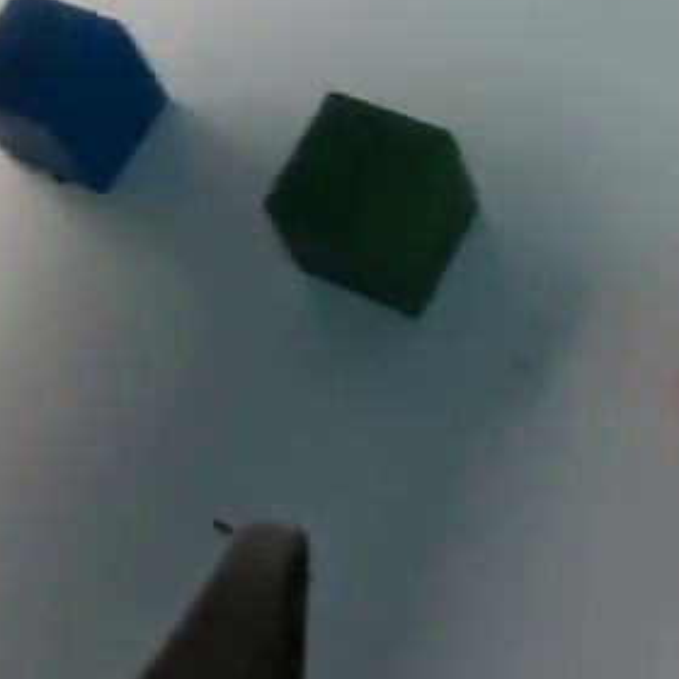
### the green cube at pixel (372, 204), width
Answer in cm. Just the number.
6.7

